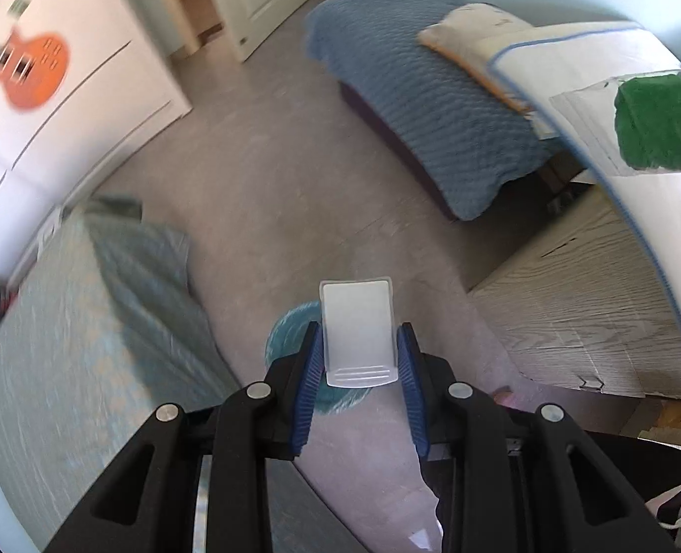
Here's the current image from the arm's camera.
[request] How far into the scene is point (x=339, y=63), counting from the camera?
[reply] The camera is 30.2 in from point (x=339, y=63).
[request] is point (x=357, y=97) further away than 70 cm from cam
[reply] yes
